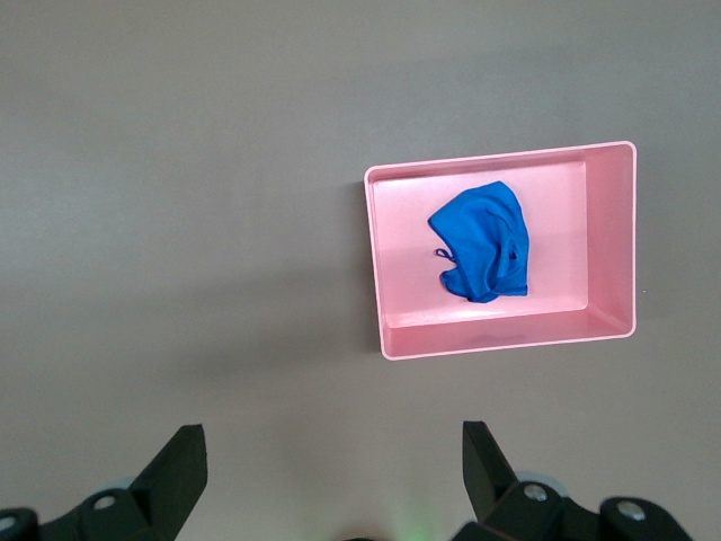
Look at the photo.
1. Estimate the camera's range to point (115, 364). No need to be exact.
The depth is 66 cm.
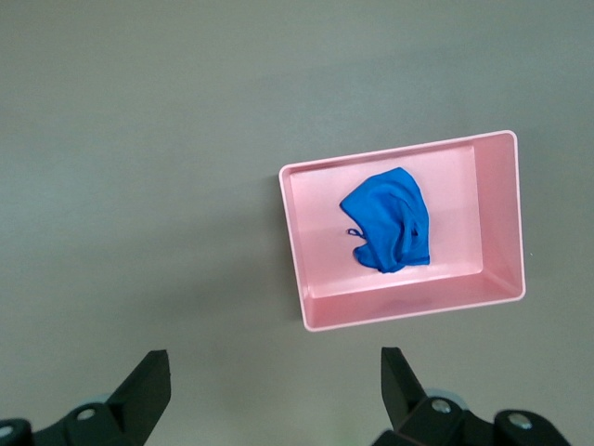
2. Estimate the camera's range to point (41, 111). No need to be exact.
The depth is 56 cm.
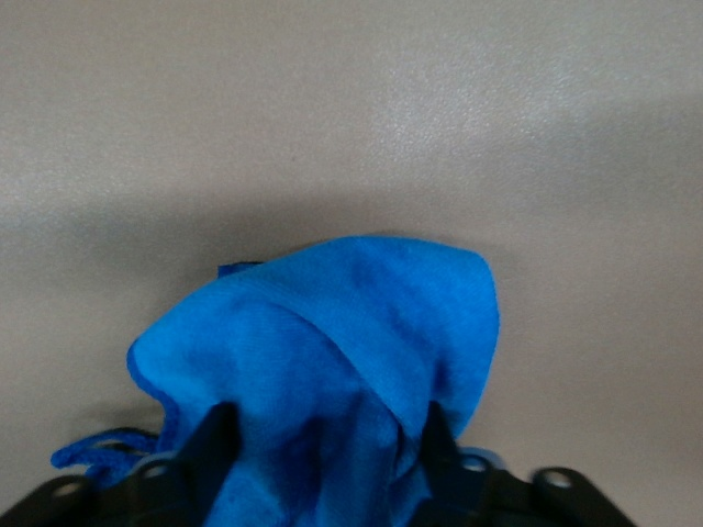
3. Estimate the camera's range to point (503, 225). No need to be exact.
The depth is 14 cm.
